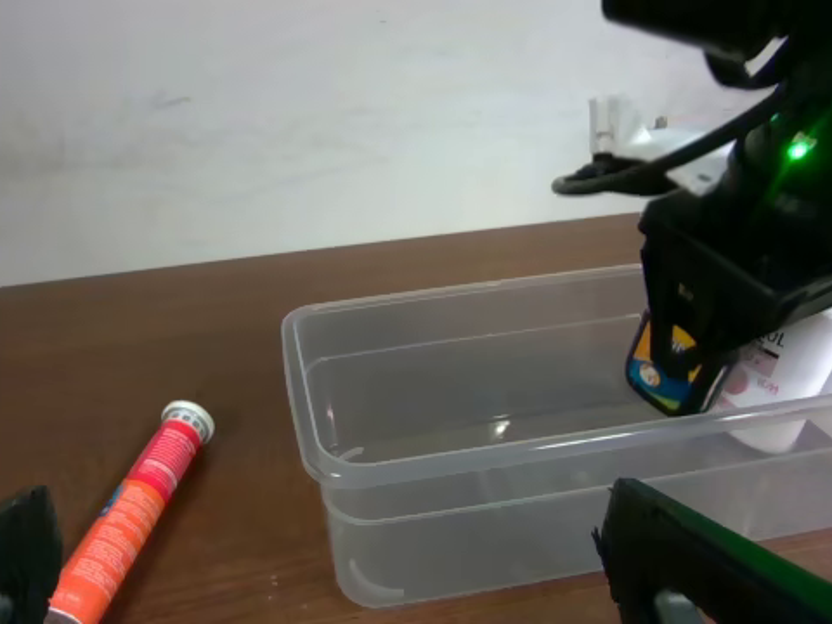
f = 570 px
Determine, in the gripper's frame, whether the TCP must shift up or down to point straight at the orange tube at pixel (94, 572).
Move down.
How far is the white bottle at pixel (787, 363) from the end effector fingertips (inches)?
Approximately 12.6in.
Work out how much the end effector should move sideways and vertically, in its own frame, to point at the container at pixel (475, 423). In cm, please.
It's 9.1cm right and 15.5cm down.
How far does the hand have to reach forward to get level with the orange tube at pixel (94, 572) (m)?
Roughly 0.109m.
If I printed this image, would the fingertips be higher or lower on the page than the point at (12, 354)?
The fingertips are lower in the image.
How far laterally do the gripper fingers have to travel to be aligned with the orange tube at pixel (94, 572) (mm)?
My estimate is 112mm left.
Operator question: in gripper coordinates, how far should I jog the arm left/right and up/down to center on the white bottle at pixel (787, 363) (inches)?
Go 9.6in right and 3.3in down.
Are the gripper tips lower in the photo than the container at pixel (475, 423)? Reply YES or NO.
YES.
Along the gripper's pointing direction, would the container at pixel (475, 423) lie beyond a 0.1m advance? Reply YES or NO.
YES
